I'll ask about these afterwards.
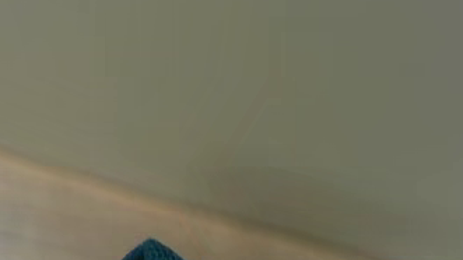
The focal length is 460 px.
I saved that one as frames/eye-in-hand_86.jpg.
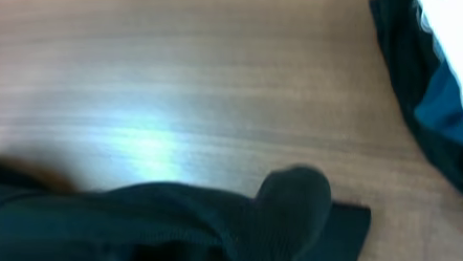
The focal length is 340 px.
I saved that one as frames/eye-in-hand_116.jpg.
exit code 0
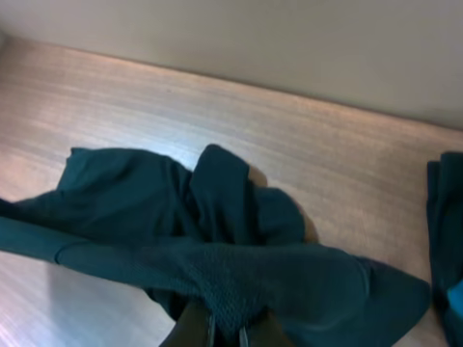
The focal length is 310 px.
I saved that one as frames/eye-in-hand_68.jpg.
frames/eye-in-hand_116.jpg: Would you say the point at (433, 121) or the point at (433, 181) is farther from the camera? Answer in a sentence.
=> The point at (433, 181) is more distant.
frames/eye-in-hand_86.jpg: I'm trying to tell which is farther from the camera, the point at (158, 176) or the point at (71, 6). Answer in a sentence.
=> The point at (158, 176) is deeper.
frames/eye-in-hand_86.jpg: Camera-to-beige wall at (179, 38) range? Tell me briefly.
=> About 38.7 cm from the camera.
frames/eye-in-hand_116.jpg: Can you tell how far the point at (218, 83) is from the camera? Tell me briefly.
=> Estimated at 43.2 cm.
